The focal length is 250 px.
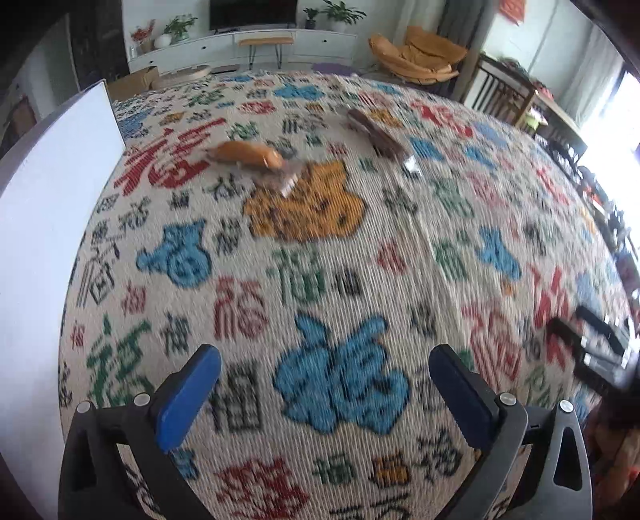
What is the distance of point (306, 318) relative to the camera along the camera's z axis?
137 millimetres

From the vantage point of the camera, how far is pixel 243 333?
0.13 meters

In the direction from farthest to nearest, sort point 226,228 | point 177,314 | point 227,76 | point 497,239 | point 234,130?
point 227,76 → point 234,130 → point 497,239 → point 226,228 → point 177,314

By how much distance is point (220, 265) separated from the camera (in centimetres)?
14.4

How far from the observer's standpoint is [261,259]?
15.0 cm

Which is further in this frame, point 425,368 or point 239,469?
point 425,368

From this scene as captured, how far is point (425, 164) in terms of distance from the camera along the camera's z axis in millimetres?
224

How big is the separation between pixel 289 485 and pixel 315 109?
0.35 metres

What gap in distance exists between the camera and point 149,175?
0.572ft

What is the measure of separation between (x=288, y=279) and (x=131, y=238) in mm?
129

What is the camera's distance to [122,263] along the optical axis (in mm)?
133

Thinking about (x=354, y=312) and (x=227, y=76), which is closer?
(x=354, y=312)

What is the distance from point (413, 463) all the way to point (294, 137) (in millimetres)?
280

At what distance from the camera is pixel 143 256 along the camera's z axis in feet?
0.46

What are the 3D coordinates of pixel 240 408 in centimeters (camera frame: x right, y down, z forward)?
(-4.3, 6.9, 10.9)

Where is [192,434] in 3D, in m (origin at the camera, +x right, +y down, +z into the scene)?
(-0.070, 0.084, 0.097)

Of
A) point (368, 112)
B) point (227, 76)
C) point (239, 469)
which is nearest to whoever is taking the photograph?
point (239, 469)

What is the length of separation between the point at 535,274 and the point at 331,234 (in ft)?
0.70

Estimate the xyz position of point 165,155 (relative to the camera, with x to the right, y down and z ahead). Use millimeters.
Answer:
(-159, -121, 188)

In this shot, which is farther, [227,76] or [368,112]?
[227,76]

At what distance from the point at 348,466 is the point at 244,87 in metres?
0.44

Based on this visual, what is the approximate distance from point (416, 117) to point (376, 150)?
15.0 cm

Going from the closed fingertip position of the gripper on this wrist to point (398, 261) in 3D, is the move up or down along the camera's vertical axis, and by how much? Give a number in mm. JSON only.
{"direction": "up", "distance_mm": 44}

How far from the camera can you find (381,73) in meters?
1.58

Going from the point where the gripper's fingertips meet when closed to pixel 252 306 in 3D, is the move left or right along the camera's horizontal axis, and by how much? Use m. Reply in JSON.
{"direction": "left", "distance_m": 0.040}

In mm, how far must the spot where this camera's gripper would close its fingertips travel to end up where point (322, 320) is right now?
12

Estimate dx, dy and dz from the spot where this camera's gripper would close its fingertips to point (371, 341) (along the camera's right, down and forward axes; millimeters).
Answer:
(28, 3, 4)
